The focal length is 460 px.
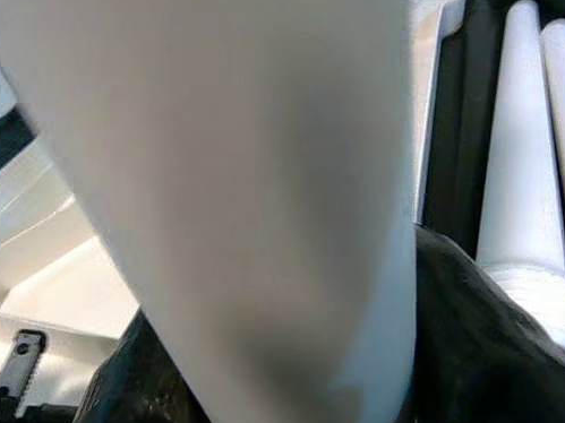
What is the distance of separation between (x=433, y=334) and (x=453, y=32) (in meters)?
0.454

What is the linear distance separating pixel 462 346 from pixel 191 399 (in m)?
0.036

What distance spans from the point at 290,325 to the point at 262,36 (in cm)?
3.2

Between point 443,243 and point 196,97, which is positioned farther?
point 443,243

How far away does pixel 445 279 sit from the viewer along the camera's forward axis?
6.7 centimetres

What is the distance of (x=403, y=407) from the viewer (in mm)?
66

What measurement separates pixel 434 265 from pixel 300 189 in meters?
0.027

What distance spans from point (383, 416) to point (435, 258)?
0.078ft

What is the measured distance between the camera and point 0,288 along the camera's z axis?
0.983ft

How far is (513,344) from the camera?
0.059 m

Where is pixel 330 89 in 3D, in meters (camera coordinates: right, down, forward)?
(0.005, -0.014, 0.052)

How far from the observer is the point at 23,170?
34.1 centimetres

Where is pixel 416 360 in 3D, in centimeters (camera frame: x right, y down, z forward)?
(1.9, 2.1, 6.6)

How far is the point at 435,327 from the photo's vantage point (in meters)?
0.063

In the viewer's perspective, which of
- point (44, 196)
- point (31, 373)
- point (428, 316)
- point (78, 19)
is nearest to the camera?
point (78, 19)

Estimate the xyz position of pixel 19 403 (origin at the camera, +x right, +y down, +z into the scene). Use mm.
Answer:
(-88, 64, 149)

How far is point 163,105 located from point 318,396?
0.129 feet

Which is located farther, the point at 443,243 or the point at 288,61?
the point at 443,243

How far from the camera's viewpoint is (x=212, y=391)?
61mm

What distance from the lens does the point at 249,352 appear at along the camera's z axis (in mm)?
55

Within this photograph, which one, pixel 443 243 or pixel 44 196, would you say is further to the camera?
pixel 44 196

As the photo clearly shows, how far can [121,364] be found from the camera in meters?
0.061

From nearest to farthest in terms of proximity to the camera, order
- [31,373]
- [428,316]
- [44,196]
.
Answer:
[428,316] → [31,373] → [44,196]
